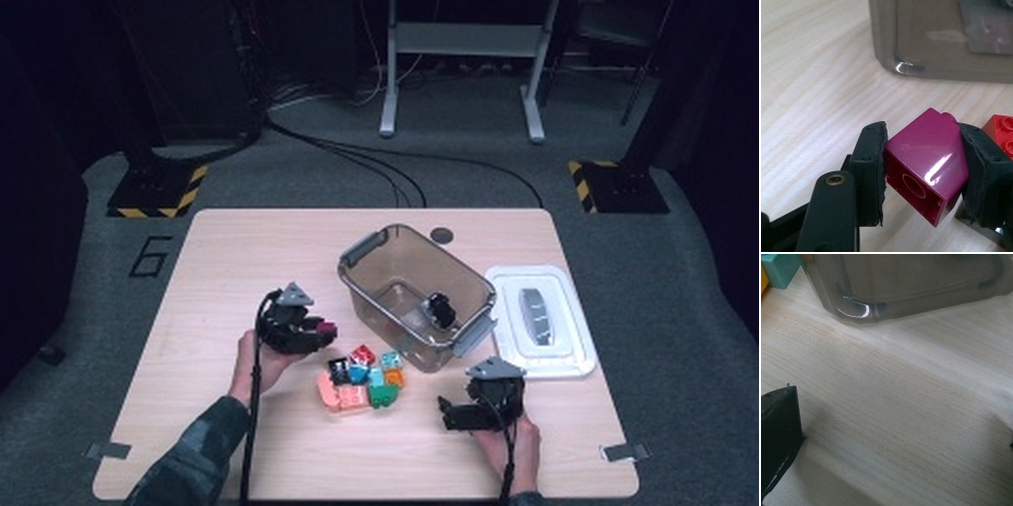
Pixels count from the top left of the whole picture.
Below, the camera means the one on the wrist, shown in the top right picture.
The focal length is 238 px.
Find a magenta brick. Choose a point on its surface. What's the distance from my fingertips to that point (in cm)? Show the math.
Where the fingertips would meet: pixel (920, 146), depth: about 11.4 cm
Magenta brick: pixel (926, 164), depth: about 8.9 cm
Forward = object depth - fingertip depth = 8.9 - 11.4 = -2.5 cm
Right of the fingertips: about 0.0 cm
Down from the fingertips: about 0.5 cm
Total distance = sqrt(forward^2 + right^2 + down^2) = sqrt((-2.5)^2 + 0.0^2 + 0.5^2) = 2.5 cm
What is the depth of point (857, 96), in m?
0.170
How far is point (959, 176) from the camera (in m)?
0.088
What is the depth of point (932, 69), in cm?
16.3
